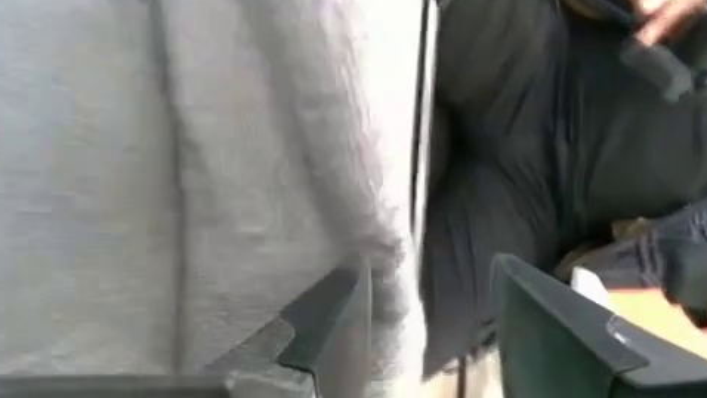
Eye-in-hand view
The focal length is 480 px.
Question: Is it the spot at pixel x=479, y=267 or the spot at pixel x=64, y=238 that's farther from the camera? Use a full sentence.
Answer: Checking the spot at pixel x=479, y=267 against the spot at pixel x=64, y=238, the farther from the camera turns out to be the spot at pixel x=479, y=267.

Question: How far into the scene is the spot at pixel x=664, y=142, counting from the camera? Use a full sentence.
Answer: Looking through the camera, the spot at pixel x=664, y=142 is about 53.5 cm away.

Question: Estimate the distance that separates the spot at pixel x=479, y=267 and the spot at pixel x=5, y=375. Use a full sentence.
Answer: The 3D distance between the spot at pixel x=479, y=267 and the spot at pixel x=5, y=375 comes to 44.3 cm.

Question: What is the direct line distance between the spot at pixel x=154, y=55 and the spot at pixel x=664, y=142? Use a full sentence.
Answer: As the crow flies, the spot at pixel x=154, y=55 to the spot at pixel x=664, y=142 is 57.9 cm.

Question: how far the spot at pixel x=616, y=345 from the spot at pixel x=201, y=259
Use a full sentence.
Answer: Taking depth into account, the spot at pixel x=616, y=345 and the spot at pixel x=201, y=259 are 11.5 cm apart.

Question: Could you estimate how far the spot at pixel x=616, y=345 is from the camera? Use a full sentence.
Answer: The spot at pixel x=616, y=345 is at a depth of 6.2 cm.

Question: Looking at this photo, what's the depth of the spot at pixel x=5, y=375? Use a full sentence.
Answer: Judging by eye, the spot at pixel x=5, y=375 is 12.3 cm from the camera.

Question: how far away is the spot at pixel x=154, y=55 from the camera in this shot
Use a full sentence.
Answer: The depth of the spot at pixel x=154, y=55 is 14.1 cm.

